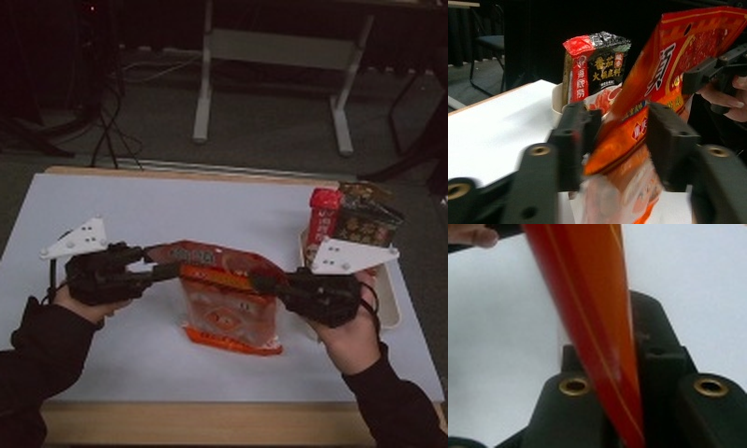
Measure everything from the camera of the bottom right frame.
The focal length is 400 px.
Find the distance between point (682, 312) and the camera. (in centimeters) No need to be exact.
About 44 cm.

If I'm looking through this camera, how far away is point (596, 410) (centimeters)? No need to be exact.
About 7 cm.

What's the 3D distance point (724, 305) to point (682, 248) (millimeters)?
That's roughly 123 mm.

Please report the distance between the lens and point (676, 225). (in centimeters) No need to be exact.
Approximately 59 cm.

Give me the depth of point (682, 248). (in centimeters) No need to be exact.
The camera is 54 cm from point (682, 248).

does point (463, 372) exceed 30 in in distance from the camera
No

